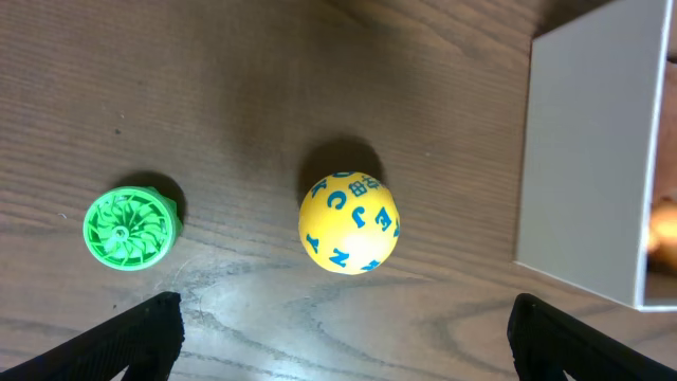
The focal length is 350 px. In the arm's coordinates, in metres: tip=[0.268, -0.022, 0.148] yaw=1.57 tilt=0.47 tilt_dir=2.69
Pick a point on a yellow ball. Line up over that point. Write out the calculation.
Yellow ball: at (349, 216)
Going straight down, the gripper lands at: (290, 228)
Offset right in the picture ≈ 0.028 m
Offset up in the picture ≈ 0.016 m
Picture right, in the arm's axes = (cos(yaw), sin(yaw)) = (cos(1.57), sin(1.57)) = (0.001, 1.000)
Picture up, in the arm's axes = (-sin(yaw), cos(yaw)) = (-1.000, 0.001)
Move = offset right * picture right + offset up * picture up = 0.028 * (0.001, 1.000) + 0.016 * (-1.000, 0.001) = (-0.016, 0.028) m
New position = tip + move = (0.268, -0.022) + (-0.016, 0.028) = (0.252, 0.006) m
Distance to move = sqrt((-0.016)^2 + 0.028^2) = 0.032 m
Lined up already (within 0.02 m)? 0.032 >= 0.02, so no
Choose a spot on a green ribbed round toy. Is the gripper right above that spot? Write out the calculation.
Green ribbed round toy: at (132, 223)
Going straight down, the gripper lands at: (290, 228)
Offset right in the picture ≈ -0.097 m
Offset up in the picture ≈ 0.008 m
Picture right, in the arm's axes = (cos(yaw), sin(yaw)) = (cos(1.57), sin(1.57)) = (0.001, 1.000)
Picture up, in the arm's axes = (-sin(yaw), cos(yaw)) = (-1.000, 0.001)
Move = offset right * picture right + offset up * picture up = -0.097 * (0.001, 1.000) + 0.008 * (-1.000, 0.001) = (-0.008, -0.097) m
New position = tip + move = (0.268, -0.022) + (-0.008, -0.097) = (0.260, -0.119) m
Distance to move = sqrt((-0.008)^2 + (-0.097)^2) = 0.097 m
Lined up (within 0.02 m)? 0.097 >= 0.02, so no
